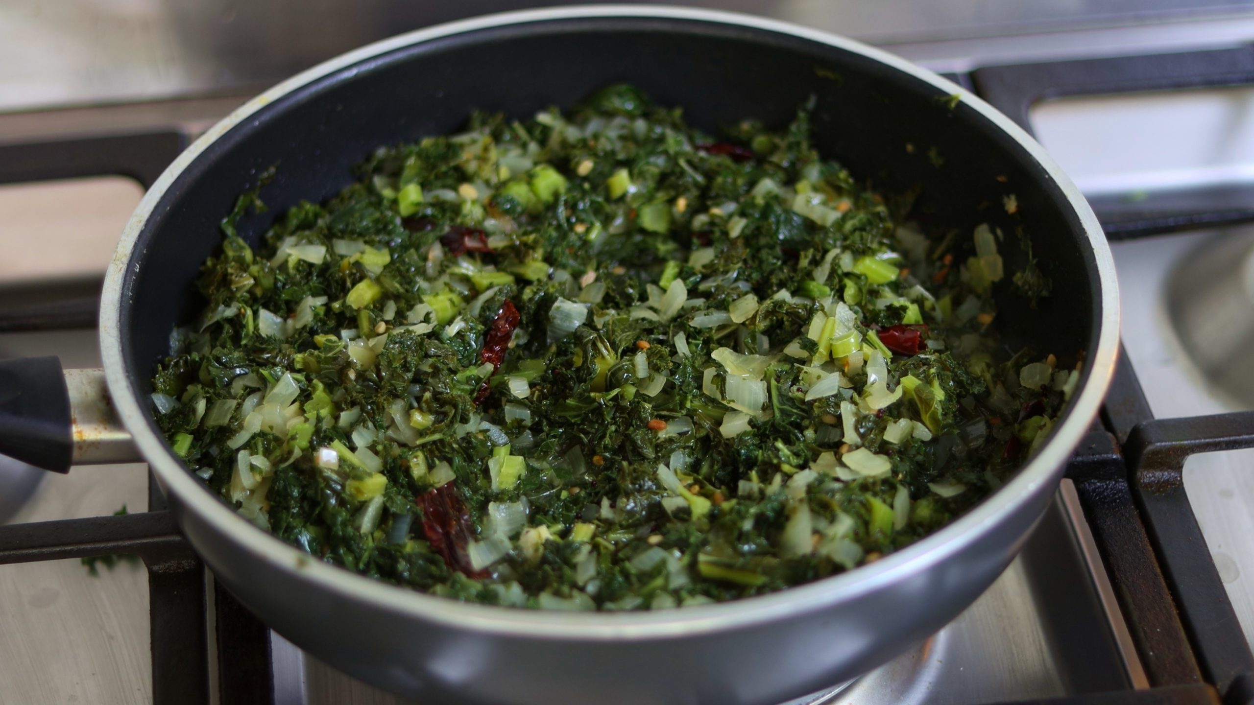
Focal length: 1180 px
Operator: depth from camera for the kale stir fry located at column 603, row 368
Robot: 301 mm.
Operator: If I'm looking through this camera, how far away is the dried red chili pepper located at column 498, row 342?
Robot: 316 mm.
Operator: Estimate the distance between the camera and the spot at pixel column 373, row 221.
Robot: 341 mm.
